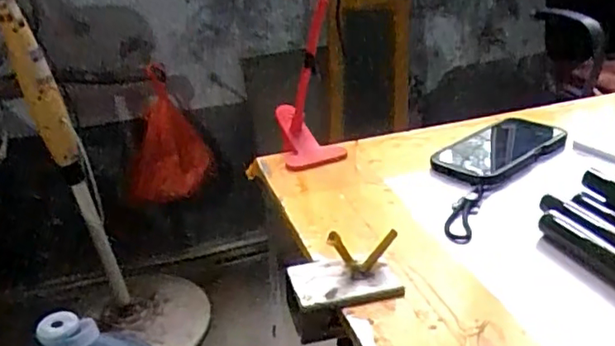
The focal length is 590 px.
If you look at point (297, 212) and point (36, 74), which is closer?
point (297, 212)

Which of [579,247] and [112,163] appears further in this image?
[112,163]

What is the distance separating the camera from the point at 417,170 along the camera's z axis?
621 mm

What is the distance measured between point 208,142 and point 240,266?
36.0 cm

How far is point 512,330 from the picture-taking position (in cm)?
40.6

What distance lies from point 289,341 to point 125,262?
60.3 cm

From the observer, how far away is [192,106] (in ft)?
5.34

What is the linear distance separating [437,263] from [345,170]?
187 millimetres

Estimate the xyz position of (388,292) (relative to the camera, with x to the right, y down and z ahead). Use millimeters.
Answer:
(62, 91, 447)

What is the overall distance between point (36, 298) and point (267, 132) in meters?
0.73

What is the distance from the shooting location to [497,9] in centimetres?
166.9

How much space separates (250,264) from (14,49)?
80.0cm

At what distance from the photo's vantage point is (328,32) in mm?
1418

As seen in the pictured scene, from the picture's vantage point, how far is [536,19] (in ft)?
5.22

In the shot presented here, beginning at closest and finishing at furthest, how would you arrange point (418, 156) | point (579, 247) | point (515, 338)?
point (515, 338)
point (579, 247)
point (418, 156)

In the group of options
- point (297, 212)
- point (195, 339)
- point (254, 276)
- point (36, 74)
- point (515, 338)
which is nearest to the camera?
point (515, 338)

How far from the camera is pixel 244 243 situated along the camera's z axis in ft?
5.57

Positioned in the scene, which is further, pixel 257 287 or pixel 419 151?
pixel 257 287

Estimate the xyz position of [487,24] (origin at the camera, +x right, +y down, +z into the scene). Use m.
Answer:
(0.535, -0.442, 1.746)

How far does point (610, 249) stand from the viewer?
0.46 metres

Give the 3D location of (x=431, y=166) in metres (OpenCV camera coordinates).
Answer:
(0.134, -0.007, 0.632)

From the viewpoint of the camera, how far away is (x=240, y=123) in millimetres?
1629

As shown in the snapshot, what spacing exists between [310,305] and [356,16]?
1433 millimetres
